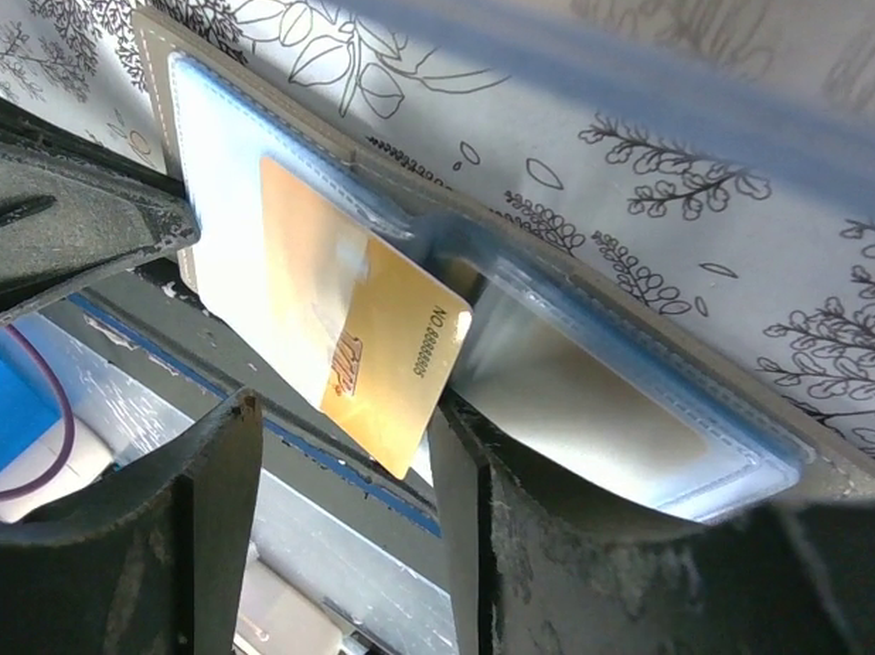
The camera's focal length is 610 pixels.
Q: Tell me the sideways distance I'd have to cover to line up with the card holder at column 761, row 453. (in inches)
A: Something like 2.7 in right.
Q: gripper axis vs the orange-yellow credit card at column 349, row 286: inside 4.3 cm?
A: yes
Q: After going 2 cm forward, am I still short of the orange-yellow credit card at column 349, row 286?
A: no
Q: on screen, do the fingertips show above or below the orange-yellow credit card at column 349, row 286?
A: In the image, the fingertips are below the orange-yellow credit card at column 349, row 286.
